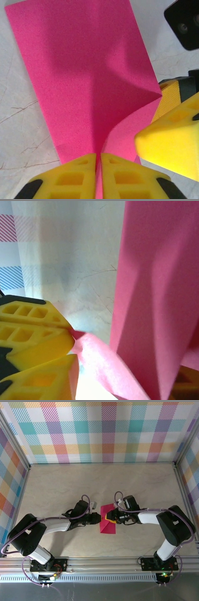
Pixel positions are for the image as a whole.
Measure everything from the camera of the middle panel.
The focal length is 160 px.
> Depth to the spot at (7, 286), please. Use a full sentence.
The camera sees the spot at (7, 286) at a depth of 0.633 m.
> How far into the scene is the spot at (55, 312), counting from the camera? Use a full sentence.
The spot at (55, 312) has a depth from the camera of 0.126 m.
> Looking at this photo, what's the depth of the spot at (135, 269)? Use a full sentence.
Seen from the camera, the spot at (135, 269) lies at a depth of 0.113 m.
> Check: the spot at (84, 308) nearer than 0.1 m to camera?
no
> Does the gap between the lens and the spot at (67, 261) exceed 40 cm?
no
